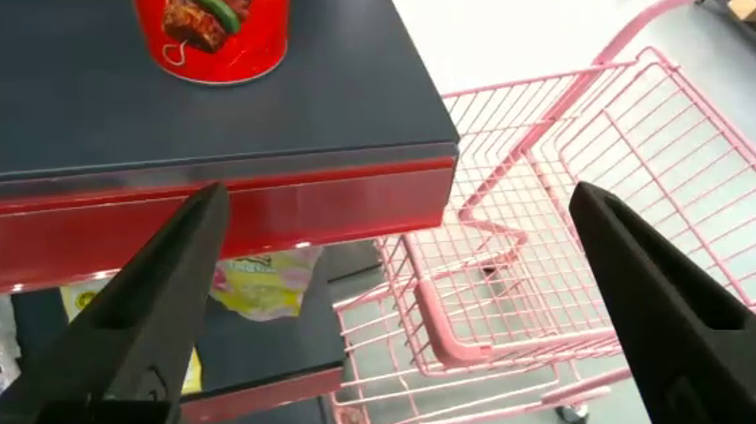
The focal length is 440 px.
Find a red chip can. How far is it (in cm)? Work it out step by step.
Position in the image: (210, 11)
Endpoints: (142, 27), (287, 27)
Size in pixels = 287 - 142 = 145 px
Physical size ≈ 6.4 cm
Distance = focal length × physical size / size in pixels = 440 × 6.4 / 145 = 19.4 cm
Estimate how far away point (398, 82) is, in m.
0.232
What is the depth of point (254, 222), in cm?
20.7
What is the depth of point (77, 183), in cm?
17.1
